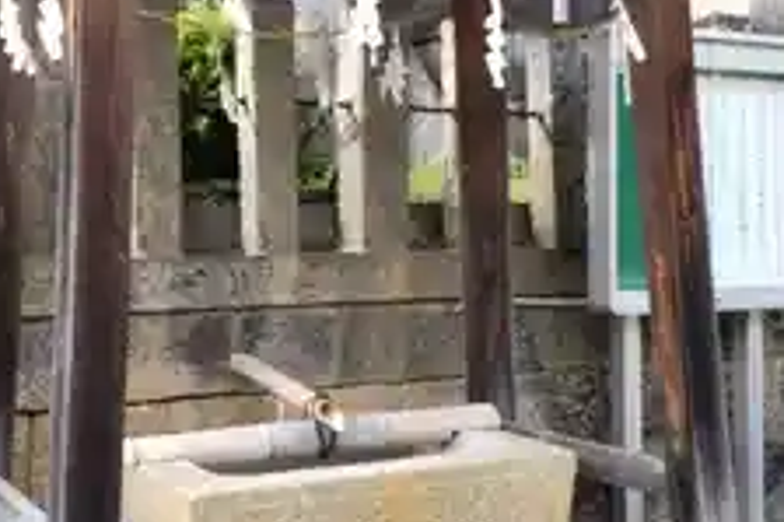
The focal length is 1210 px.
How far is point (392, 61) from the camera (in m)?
4.432
